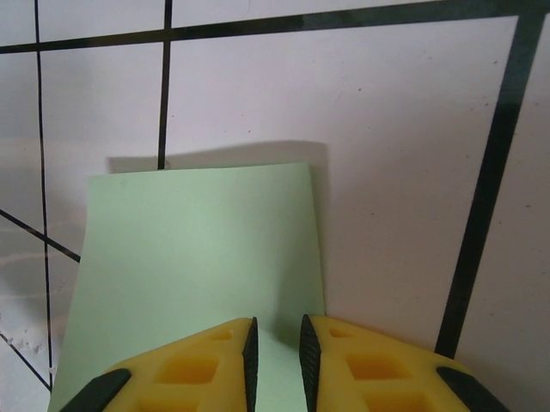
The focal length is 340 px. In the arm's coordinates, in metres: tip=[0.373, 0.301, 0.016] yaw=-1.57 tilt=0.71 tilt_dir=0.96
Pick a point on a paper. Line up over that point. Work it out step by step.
Paper: at (192, 251)
Spot straight below the gripper: (288, 330)
Error right in the picture ≈ -0.038 m
Error up in the picture ≈ 0.019 m
Picture right, in the arm's axes = (cos(yaw), sin(yaw)) = (cos(-1.57), sin(-1.57)) = (0.001, -1.000)
Picture up, in the arm's axes = (-sin(yaw), cos(yaw)) = (1.000, 0.001)
Move = error right × picture right + error up × picture up = -0.038 × (0.001, -1.000) + 0.019 × (1.000, 0.001) = (0.019, 0.038) m
New position = tip + move = (0.373, 0.301) + (0.019, 0.038) = (0.392, 0.339) m
Distance to move = √(0.019² + 0.038²) = 0.042 m
Lined up before moving (within 0.02 m)? 0.042 ≥ 0.02, so no
